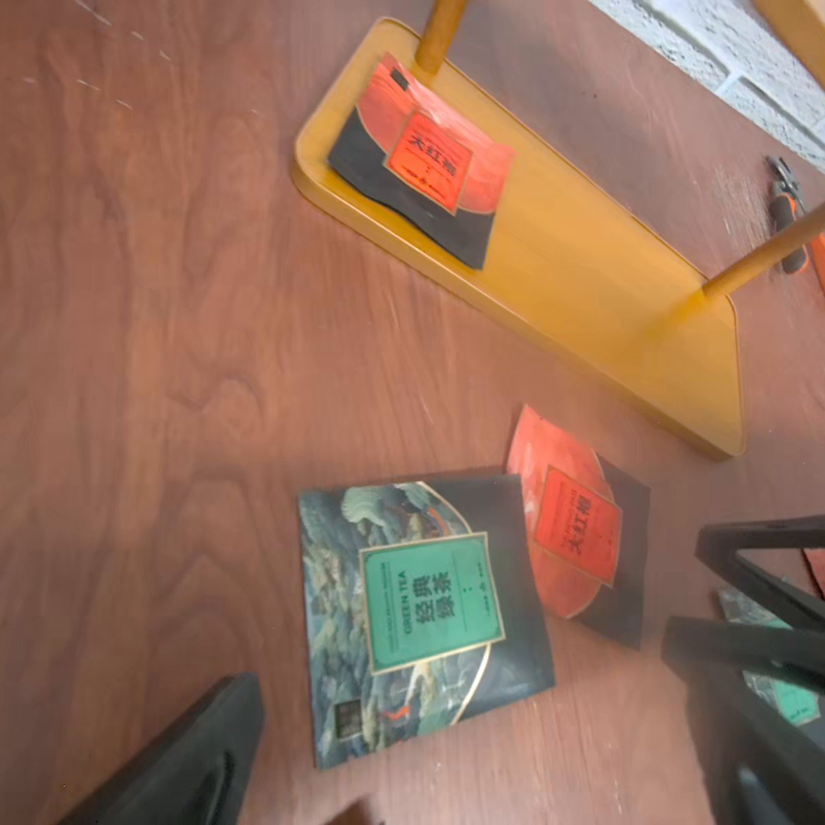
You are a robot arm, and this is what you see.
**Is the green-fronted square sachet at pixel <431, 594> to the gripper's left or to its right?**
left

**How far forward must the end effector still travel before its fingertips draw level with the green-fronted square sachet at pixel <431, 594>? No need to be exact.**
6 centimeters

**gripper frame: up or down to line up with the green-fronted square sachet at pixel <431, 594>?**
down

